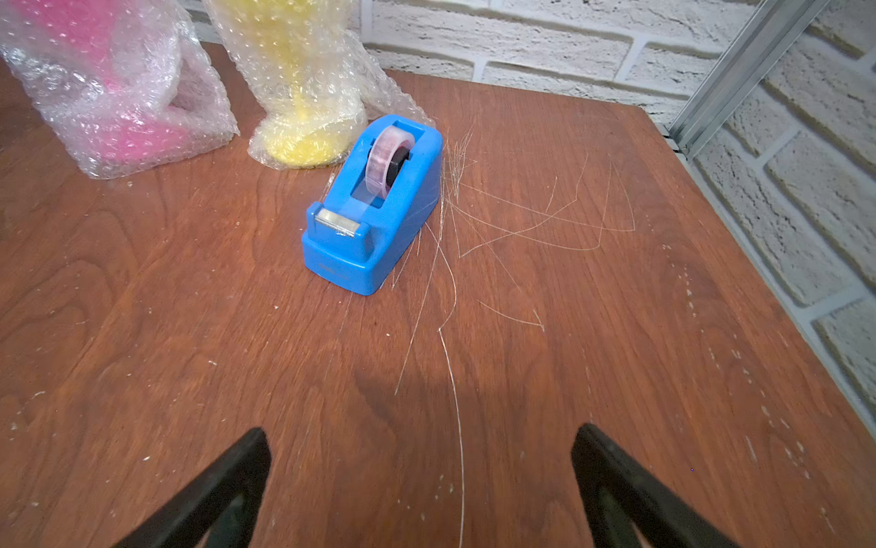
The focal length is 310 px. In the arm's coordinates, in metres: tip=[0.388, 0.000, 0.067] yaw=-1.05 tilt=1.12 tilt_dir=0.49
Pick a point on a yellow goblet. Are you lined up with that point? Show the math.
Yellow goblet: pixel (293, 143)
Spot straight below the gripper: (417, 469)
Offset right in the image: about -0.101 m
Offset up in the image: about 0.194 m
Image right, in the arm's axes = (cos(yaw), sin(yaw)) = (cos(-1.05), sin(-1.05)) = (0.498, -0.867)
Image up, in the arm's axes = (-sin(yaw), cos(yaw)) = (0.867, 0.498)
Move = offset right * image right + offset up * image up = -0.101 * (0.498, -0.867) + 0.194 * (0.867, 0.498) = (0.118, 0.184) m
Goal = tip + move = (0.388, 0.000) + (0.118, 0.184) = (0.506, 0.184) m
Length of the move = sqrt(0.118^2 + 0.184^2) = 0.219 m
Lined up (within 0.02 m)? 0.219 >= 0.02, so no
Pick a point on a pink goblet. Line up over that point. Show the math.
Pink goblet: pixel (123, 137)
Spot straight below the gripper: (417, 469)
Offset right in the image: about -0.205 m
Offset up in the image: about 0.172 m
Image right, in the arm's axes = (cos(yaw), sin(yaw)) = (cos(-1.05), sin(-1.05)) = (0.498, -0.867)
Image up, in the arm's axes = (-sin(yaw), cos(yaw)) = (0.867, 0.498)
Move = offset right * image right + offset up * image up = -0.205 * (0.498, -0.867) + 0.172 * (0.867, 0.498) = (0.047, 0.263) m
Goal = tip + move = (0.388, 0.000) + (0.047, 0.263) = (0.435, 0.263) m
Length of the move = sqrt(0.047^2 + 0.263^2) = 0.267 m
Already lined up (within 0.02 m)? 0.267 >= 0.02, so no
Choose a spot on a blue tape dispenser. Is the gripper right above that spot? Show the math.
Blue tape dispenser: pixel (374, 203)
Spot straight below the gripper: (417, 469)
Offset right in the image: about -0.032 m
Offset up in the image: about 0.127 m
Image right, in the arm's axes = (cos(yaw), sin(yaw)) = (cos(-1.05), sin(-1.05)) = (0.498, -0.867)
Image up, in the arm's axes = (-sin(yaw), cos(yaw)) = (0.867, 0.498)
Move = offset right * image right + offset up * image up = -0.032 * (0.498, -0.867) + 0.127 * (0.867, 0.498) = (0.094, 0.091) m
Goal = tip + move = (0.388, 0.000) + (0.094, 0.091) = (0.482, 0.091) m
Length of the move = sqrt(0.094^2 + 0.091^2) = 0.131 m
Lined up (within 0.02 m)? 0.131 >= 0.02, so no
